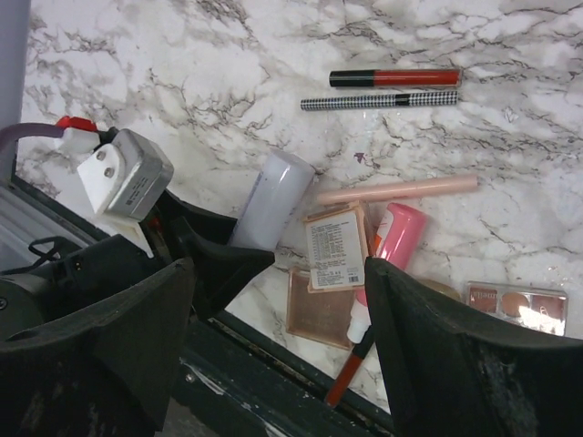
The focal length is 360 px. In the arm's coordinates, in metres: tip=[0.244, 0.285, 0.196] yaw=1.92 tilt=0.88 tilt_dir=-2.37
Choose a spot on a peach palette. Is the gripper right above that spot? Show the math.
Peach palette: at (535, 309)
Spot straight below the gripper: (375, 229)
Gap right in the picture ≈ 0.114 m
Gap up in the picture ≈ -0.058 m
Picture right, in the arm's axes = (cos(yaw), sin(yaw)) = (cos(1.92), sin(1.92)) = (-0.342, 0.940)
Picture up, in the arm's axes = (-sin(yaw), cos(yaw)) = (-0.940, -0.342)
Move = gap right · picture right + gap up · picture up = 0.114 · (-0.342, 0.940) + (-0.058) · (-0.940, -0.342) = (0.016, 0.127) m
Target = tip + move = (0.244, 0.285) + (0.016, 0.127) = (0.260, 0.412) m
Distance to move = √(0.016² + 0.127²) = 0.128 m
Lined up (within 0.02 m)? 0.128 ≥ 0.02, so no
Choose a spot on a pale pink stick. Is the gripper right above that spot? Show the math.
Pale pink stick: at (466, 182)
Spot straight below the gripper: (375, 229)
Gap right in the picture ≈ 0.066 m
Gap up in the picture ≈ 0.036 m
Picture right, in the arm's axes = (cos(yaw), sin(yaw)) = (cos(1.92), sin(1.92)) = (-0.342, 0.940)
Picture up, in the arm's axes = (-sin(yaw), cos(yaw)) = (-0.940, -0.342)
Move = gap right · picture right + gap up · picture up = 0.066 · (-0.342, 0.940) + 0.036 · (-0.940, -0.342) = (-0.056, 0.050) m
Target = tip + move = (0.244, 0.285) + (-0.056, 0.050) = (0.188, 0.335) m
Distance to move = √((-0.056)² + 0.050²) = 0.075 m
Lined up (within 0.02 m)? 0.075 ≥ 0.02, so no
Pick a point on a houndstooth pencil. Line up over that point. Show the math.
Houndstooth pencil: at (448, 97)
Spot straight below the gripper: (375, 229)
Gap right in the picture ≈ 0.052 m
Gap up in the picture ≈ 0.100 m
Picture right, in the arm's axes = (cos(yaw), sin(yaw)) = (cos(1.92), sin(1.92)) = (-0.342, 0.940)
Picture up, in the arm's axes = (-sin(yaw), cos(yaw)) = (-0.940, -0.342)
Move = gap right · picture right + gap up · picture up = 0.052 · (-0.342, 0.940) + 0.100 · (-0.940, -0.342) = (-0.112, 0.015) m
Target = tip + move = (0.244, 0.285) + (-0.112, 0.015) = (0.132, 0.300) m
Distance to move = √((-0.112)² + 0.015²) = 0.113 m
Already lined up (within 0.02 m)? 0.113 ≥ 0.02, so no
